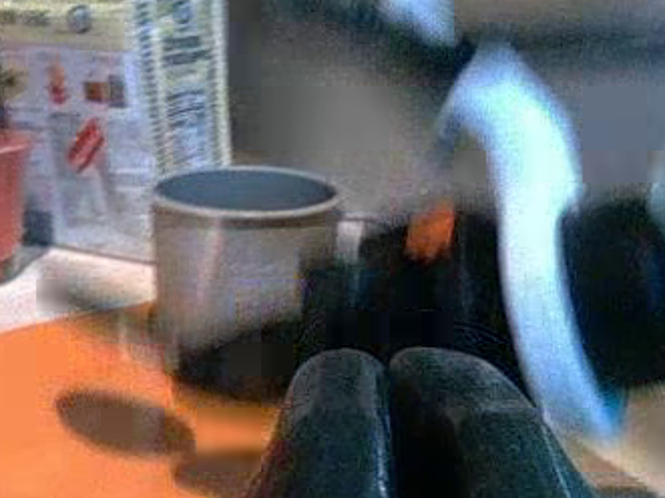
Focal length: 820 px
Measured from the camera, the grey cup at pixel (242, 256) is 28 cm away.
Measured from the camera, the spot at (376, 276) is 20 cm away.
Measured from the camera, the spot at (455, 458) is 7 cm away.
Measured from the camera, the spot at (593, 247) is 16 cm away.
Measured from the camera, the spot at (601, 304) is 16 cm away.
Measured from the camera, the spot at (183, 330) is 30 cm away.
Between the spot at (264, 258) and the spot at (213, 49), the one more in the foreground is the spot at (264, 258).
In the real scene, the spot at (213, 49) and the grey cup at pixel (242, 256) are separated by 25 cm, point to point.
